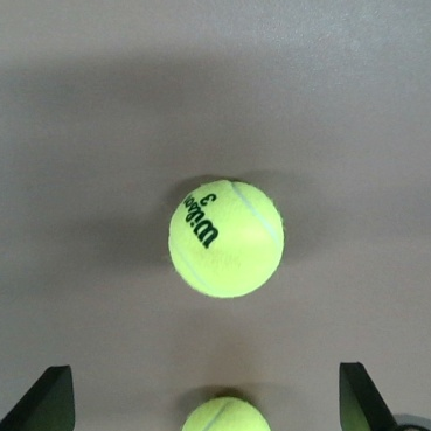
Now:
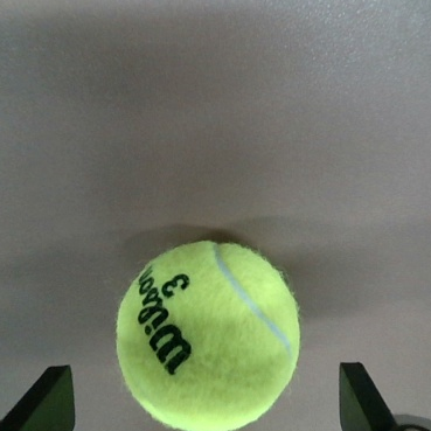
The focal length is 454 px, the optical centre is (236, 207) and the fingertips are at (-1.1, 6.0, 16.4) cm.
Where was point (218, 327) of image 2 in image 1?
[233, 221]
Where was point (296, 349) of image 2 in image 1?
[281, 241]
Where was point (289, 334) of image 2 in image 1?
[275, 230]
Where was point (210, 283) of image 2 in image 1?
[229, 197]
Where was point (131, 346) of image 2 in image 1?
[180, 237]
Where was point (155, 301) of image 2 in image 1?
[196, 209]
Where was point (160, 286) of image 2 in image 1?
[199, 200]
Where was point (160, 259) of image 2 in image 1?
[197, 189]
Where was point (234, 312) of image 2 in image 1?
[243, 213]
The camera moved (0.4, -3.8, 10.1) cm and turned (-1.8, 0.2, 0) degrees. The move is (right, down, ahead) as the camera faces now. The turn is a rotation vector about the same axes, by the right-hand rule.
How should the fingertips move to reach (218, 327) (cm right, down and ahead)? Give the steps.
Same point in image 1: (233, 221)
Lens distortion: small
Without the rotation = (233, 221) rotated by (1.8, -0.2, 0) degrees = (231, 207)
Shift in y = 207 - 327 = -120 px
Pixels from centre = 207 - 207 = 0 px
Depth = (focal length * move down - pixels from centre * move ahead) / shift = (454 * (-3.8) - 0 * 10.1) / (-120) = (-1725.2 - 0) / (-120) = -1725.2 / (-120) = 14.4 cm
Right of the camera = (x - centre x) * depth / focal length = (218 - 236) * 14.4 / 454 = -0.6 cm
Down from the camera = (y - centre y) * depth / focal length = (327 - 207) * 14.4 / 454 = 3.8 cm
From the fingertips = (right, down, depth) - fingertips = (-0.6, 3.8, 14.4) - (-1.1, 6.0, 16.4) = (0.5, -2.2, -2.0) cm
Between the fingers? no
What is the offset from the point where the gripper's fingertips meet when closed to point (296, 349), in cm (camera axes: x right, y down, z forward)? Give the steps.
Same point in image 1: (281, 241)
Lens distortion: small
Without the rotation = (281, 241) rotated by (1.8, -0.2, 0) degrees = (279, 227)
Shift in y = 227 - 349 = -122 px
Pixels from centre = 227 - 207 = 20 px
Depth = (focal length * move down - pixels from centre * move ahead) / shift = (454 * (-3.8) - 20 * 10.1) / (-122) = (-1725.2 - 202) / (-122) = -1927.2 / (-122) = 15.8 cm
Right of the camera = (x - centre x) * depth / focal length = (296 - 236) * 15.8 / 454 = 2.1 cm
Down from the camera = (y - centre y) * depth / focal length = (349 - 207) * 15.8 / 454 = 4.9 cm
From the fingertips = (right, down, depth) - fingertips = (2.1, 4.9, 15.8) - (-1.1, 6.0, 16.4) = (3.2, -1.1, -0.6) cm
Between the fingers? maybe
